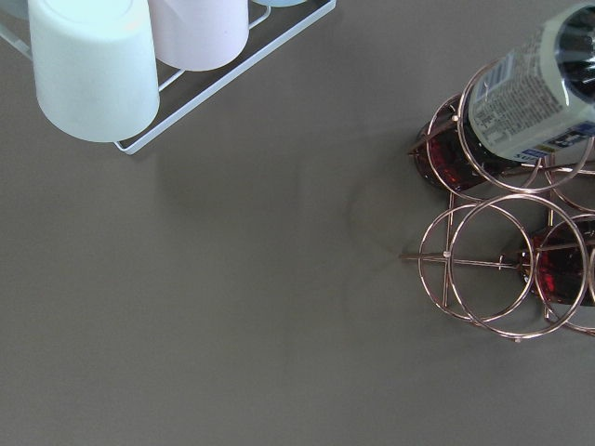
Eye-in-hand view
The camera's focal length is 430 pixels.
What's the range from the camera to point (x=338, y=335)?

36.6 centimetres.

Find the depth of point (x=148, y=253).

36.6 centimetres.

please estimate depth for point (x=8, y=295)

36.0 centimetres.

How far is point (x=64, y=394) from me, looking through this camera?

35.6 centimetres.

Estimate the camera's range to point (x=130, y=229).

36.7 centimetres.

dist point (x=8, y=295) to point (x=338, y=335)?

27.8 centimetres.

